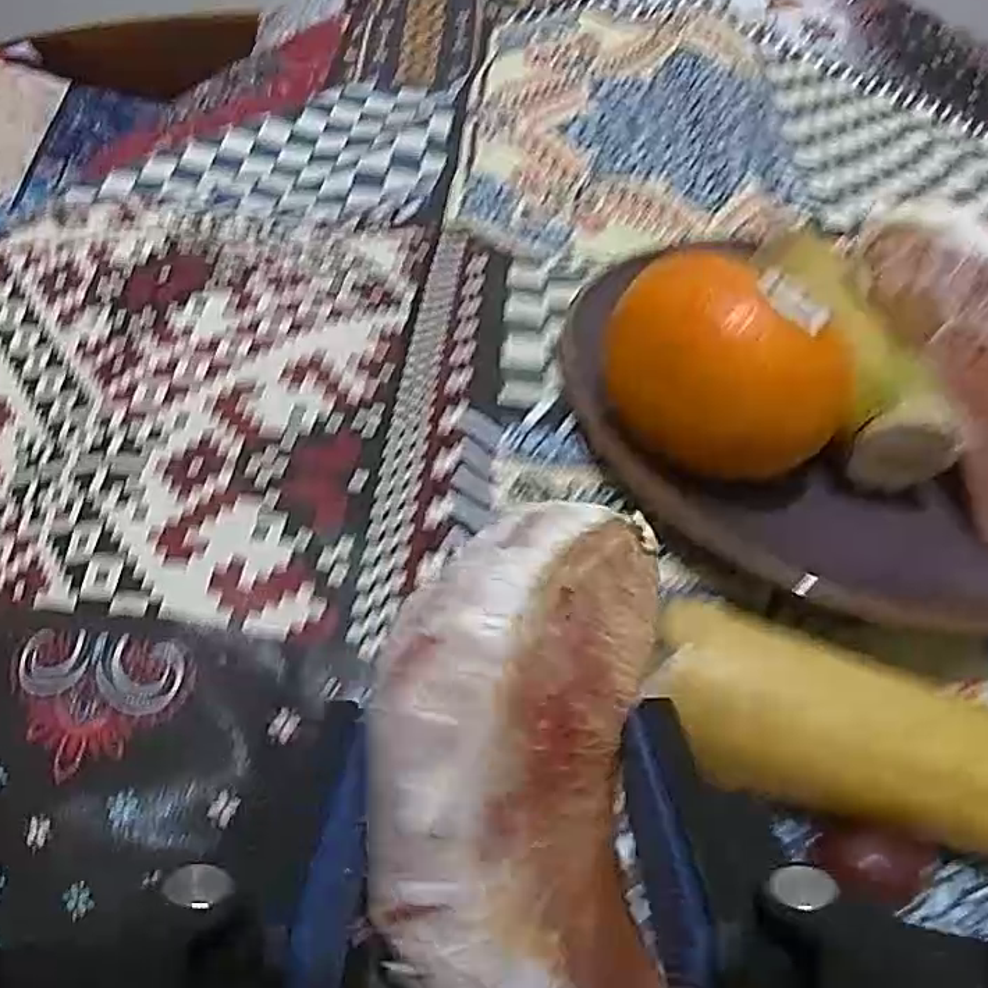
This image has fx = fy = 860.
[request] I'm curious how wide the orange at (729, 380) is.
[reply] About 2.5 in, judging by the image.
[request] How much distance separates the camera from the patterned cloth at (120, 462)?
[reply] 8.2 in, roughly.
